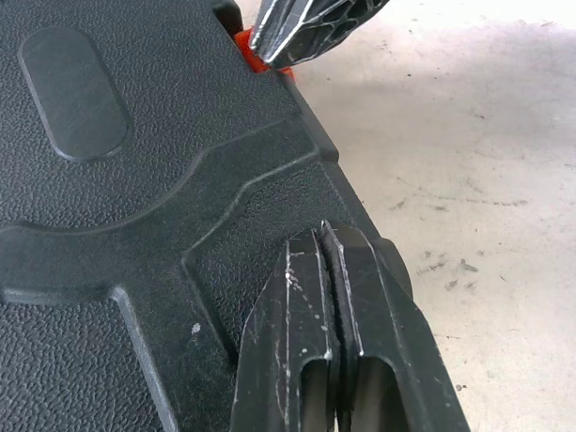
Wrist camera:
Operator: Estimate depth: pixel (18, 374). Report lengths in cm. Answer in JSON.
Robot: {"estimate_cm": 7.8}
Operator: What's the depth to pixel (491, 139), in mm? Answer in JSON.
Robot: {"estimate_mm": 197}
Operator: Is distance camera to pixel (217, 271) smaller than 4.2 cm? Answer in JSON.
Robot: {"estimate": false}
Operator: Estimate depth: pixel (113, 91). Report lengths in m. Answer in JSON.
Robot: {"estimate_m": 0.116}
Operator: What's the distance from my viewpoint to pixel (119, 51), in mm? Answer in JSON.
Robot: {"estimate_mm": 123}
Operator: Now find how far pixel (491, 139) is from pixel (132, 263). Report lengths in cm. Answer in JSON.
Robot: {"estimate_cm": 18.9}
